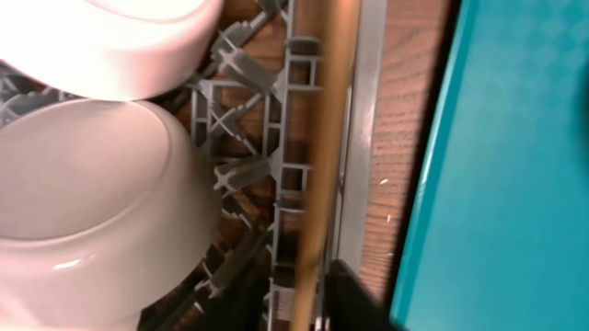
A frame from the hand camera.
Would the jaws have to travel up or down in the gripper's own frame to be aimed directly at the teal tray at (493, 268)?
Move the gripper down.
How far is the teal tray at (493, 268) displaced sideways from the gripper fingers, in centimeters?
About 14.2cm to the right.
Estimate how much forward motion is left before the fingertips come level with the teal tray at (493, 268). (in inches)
Roughly 3.4in.
